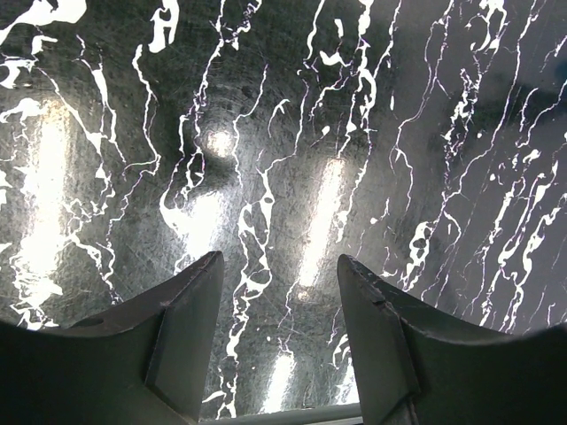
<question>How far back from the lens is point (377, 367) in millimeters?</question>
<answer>It's 88 mm away.</answer>
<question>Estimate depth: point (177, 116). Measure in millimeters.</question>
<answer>About 211 mm from the camera.</answer>
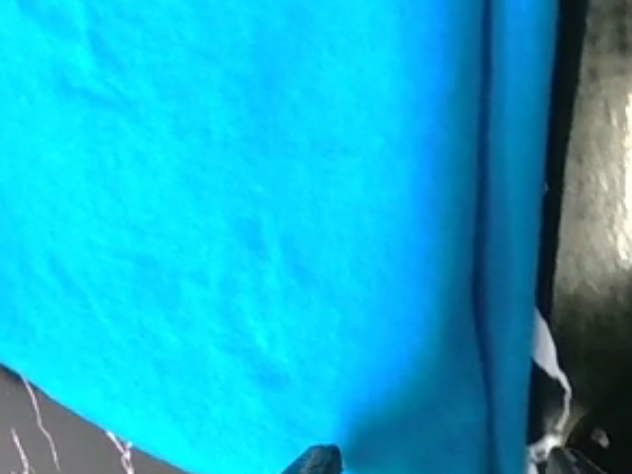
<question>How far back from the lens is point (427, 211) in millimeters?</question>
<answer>It's 133 mm away.</answer>
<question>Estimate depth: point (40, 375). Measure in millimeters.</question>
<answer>About 228 mm from the camera.</answer>
